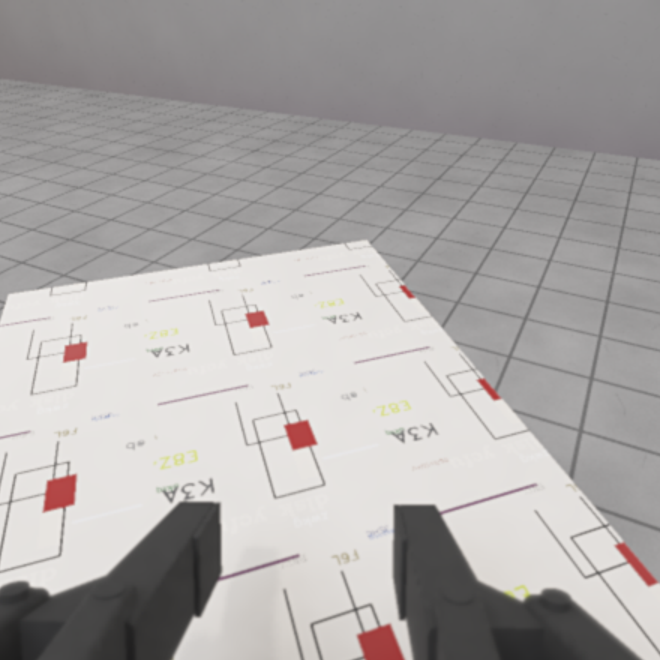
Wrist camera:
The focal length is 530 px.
<question>What's the approach distance from the fingertips to the sheet of paper at (297, 473)? Roughly is fine. Don't use digits.</question>
<answer>Sixty-three millimetres</answer>
<question>How far must I translate sideways so my jaws align with the sheet of paper at (297, 473)? Roughly is fine. Don't use digits.</question>
<answer>Left: nine millimetres</answer>
